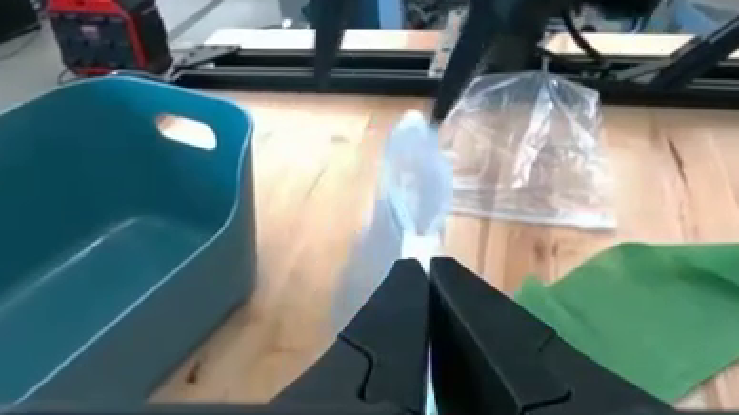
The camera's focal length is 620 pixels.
What is the depth value of pixel (39,254)? Answer in a sentence. -> In camera coordinates, pixel (39,254) has a depth of 44.8 cm.
From this vantage point, how far off is pixel (61,35)? Answer in a sentence. -> The estimated depth of pixel (61,35) from the camera is 256.9 cm.
the depth at pixel (421,351)? Answer in a sentence. -> The z-distance from the camera to pixel (421,351) is 7.1 cm.
Give me the depth of pixel (63,126). Answer in a sentence. -> Relative to the camera, pixel (63,126) sits at a depth of 44.2 cm.
